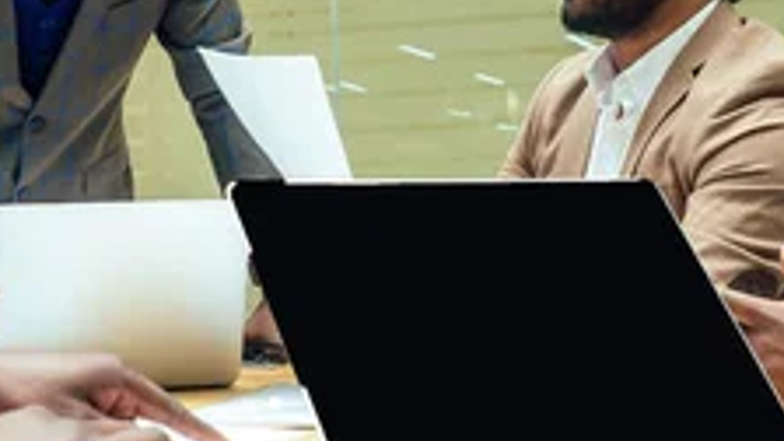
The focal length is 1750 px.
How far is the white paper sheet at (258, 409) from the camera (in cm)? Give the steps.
Opposite edges: (200, 413), (313, 407)
Real size ≈ 11.4 cm
Apparent size = √((313 − 200)² + (413 − 407)²) = 113 px
Distance from the camera = focal length × real size ÷ apparent size = 1750 × 11.4 ÷ 113 = 176.5 cm
